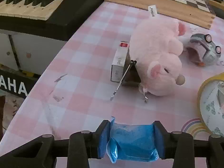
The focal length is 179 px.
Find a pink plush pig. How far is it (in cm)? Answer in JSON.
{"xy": [158, 57], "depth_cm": 20.6}
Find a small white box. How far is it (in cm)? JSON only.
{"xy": [118, 64], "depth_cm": 21.9}
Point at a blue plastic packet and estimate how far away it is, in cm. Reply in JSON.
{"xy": [133, 144], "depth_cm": 11.5}
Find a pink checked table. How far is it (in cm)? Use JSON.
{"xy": [80, 57], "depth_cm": 26.1}
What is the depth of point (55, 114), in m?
0.190
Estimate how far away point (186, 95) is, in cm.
24.5
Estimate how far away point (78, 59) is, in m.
0.257
